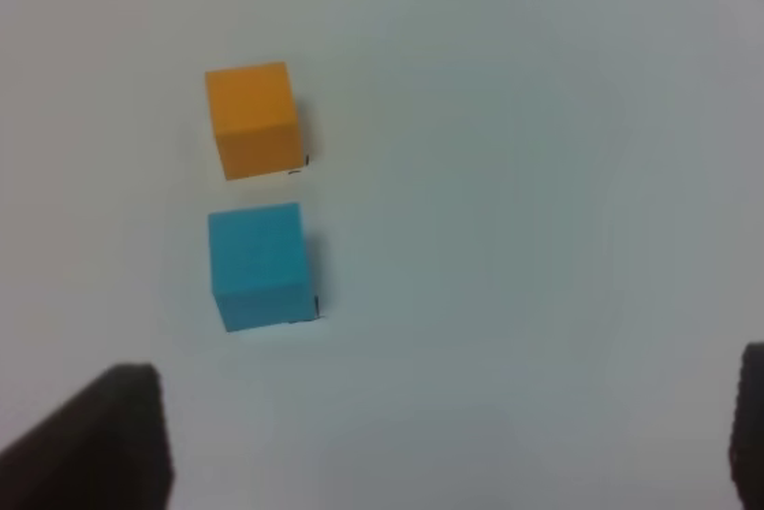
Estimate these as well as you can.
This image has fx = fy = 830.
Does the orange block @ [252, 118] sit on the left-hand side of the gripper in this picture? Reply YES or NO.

YES

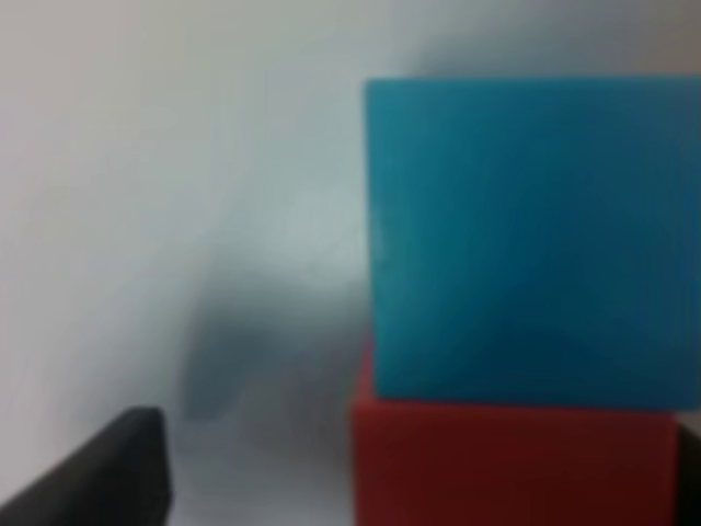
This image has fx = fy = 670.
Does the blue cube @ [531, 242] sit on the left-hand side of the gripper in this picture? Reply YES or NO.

NO

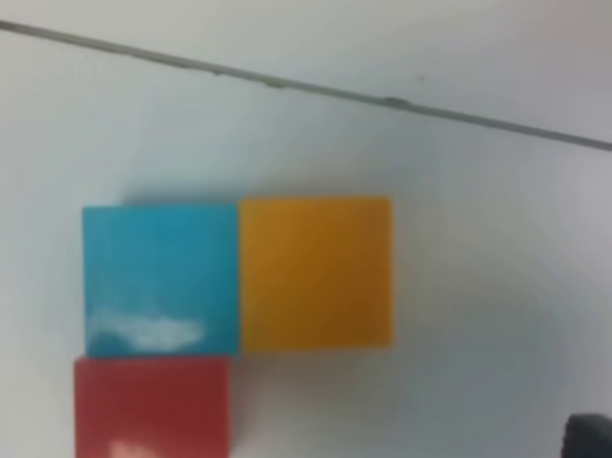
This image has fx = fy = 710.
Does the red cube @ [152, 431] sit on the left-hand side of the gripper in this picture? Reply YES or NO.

YES

